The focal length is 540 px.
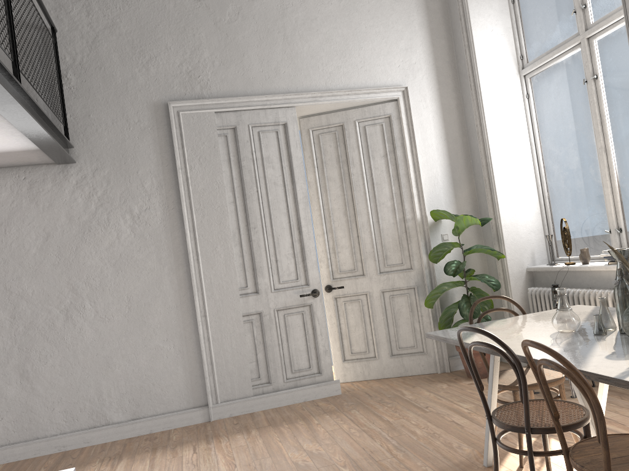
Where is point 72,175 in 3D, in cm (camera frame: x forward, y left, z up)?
(479, 212, 57)

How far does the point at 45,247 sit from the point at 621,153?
489 cm

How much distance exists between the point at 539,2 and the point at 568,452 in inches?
176

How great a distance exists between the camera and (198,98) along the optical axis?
5087mm

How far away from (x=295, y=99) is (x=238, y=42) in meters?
0.77

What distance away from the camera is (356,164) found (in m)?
5.63

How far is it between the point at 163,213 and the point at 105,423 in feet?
6.22

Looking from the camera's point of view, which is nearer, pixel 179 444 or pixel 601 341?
pixel 601 341

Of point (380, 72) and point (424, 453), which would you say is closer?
point (424, 453)

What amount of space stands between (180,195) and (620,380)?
393cm

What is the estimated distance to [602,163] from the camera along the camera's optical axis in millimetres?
4587

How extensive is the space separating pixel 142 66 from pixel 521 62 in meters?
3.68

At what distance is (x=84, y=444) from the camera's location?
465cm

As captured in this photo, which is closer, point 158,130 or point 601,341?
point 601,341

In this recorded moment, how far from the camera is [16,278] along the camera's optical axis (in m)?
4.63

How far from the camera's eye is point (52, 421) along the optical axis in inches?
182

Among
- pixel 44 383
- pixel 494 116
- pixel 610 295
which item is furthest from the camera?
pixel 494 116

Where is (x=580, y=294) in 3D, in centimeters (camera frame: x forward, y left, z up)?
(453, -221, -45)

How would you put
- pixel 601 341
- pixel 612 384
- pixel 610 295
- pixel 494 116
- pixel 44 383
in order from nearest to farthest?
pixel 612 384 < pixel 601 341 < pixel 610 295 < pixel 44 383 < pixel 494 116

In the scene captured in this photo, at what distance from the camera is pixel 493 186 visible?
17.6 feet

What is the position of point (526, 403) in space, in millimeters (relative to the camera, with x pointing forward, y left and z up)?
(2368, -920, -713)

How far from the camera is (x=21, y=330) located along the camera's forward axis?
15.1 ft

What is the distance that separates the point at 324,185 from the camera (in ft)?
18.7
